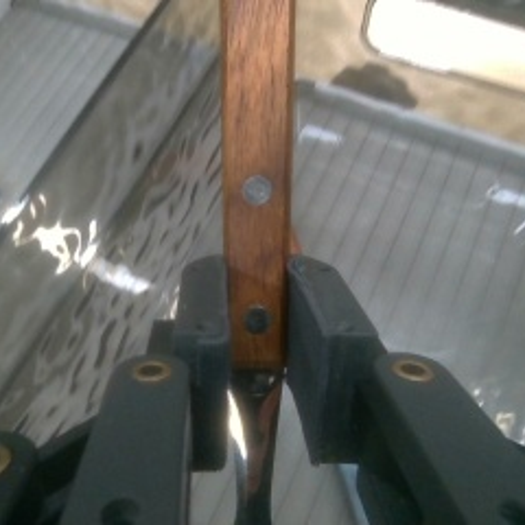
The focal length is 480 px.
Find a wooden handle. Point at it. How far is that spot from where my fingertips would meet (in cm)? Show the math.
Where the fingertips would meet: pixel (251, 290), depth ≈ 11.2 cm
Wooden handle: pixel (257, 289), depth ≈ 8.5 cm
Ahead = object depth - fingertip depth = 8.5 - 11.2 = -2.7 cm
Right of the fingertips ≈ -0.1 cm
Down from the fingertips ≈ -0.2 cm
Total distance = √(ahead² + right² + down²) = √((-2.7)² + (-0.1)² + (-0.2)²) = 2.7 cm
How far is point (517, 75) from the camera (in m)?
0.191
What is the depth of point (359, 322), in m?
0.073
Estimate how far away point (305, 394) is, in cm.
8.0
